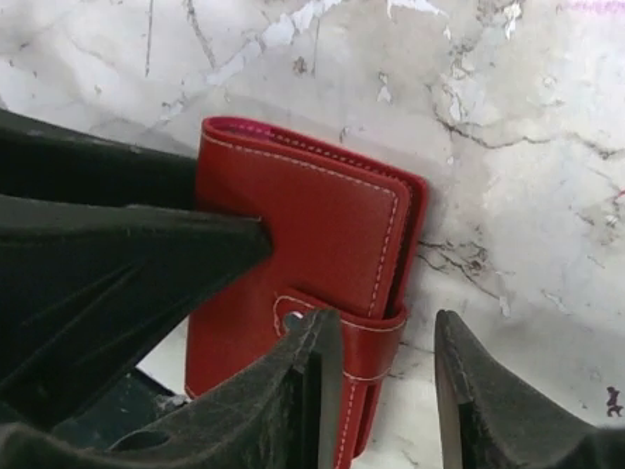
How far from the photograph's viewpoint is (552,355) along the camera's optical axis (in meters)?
0.170

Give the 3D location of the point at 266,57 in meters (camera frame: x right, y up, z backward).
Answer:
(-0.014, 0.057, -0.203)

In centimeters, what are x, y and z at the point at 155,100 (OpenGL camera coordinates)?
(-5.6, 4.9, -23.4)

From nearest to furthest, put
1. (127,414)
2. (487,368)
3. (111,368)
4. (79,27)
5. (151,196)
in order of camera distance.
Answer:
(487,368) → (111,368) → (151,196) → (79,27) → (127,414)

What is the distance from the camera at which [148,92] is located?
235 mm

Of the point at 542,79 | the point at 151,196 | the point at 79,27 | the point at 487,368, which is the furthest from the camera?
the point at 79,27

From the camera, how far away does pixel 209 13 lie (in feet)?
0.696

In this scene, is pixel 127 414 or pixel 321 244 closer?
pixel 321 244

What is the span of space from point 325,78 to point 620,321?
0.372ft

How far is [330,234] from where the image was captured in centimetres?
18.4

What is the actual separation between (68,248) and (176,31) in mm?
95

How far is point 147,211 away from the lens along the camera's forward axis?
175 mm

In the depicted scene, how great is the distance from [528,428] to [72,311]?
134mm

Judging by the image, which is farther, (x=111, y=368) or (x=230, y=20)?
(x=230, y=20)

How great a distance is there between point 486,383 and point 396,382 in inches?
4.49

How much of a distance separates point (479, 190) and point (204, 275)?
0.085m

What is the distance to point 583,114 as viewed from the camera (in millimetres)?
151

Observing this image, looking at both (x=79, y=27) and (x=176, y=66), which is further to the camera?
(x=79, y=27)

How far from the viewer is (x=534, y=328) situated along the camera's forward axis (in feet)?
0.561

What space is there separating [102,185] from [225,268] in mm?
46

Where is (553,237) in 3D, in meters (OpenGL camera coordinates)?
(0.067, -0.001, -0.162)

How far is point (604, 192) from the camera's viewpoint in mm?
152

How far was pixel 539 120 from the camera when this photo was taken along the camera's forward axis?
0.158m
